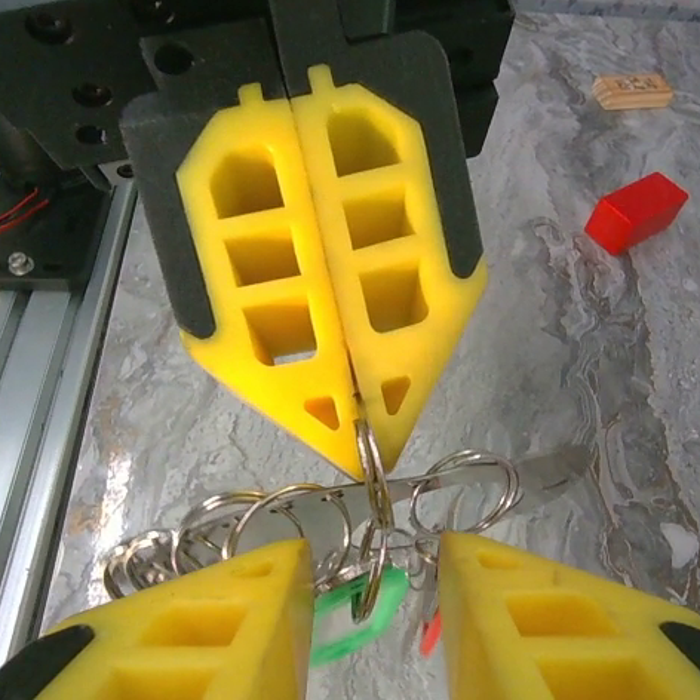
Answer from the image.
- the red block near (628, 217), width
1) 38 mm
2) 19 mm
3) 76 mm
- 1
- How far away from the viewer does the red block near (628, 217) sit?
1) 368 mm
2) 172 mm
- 1
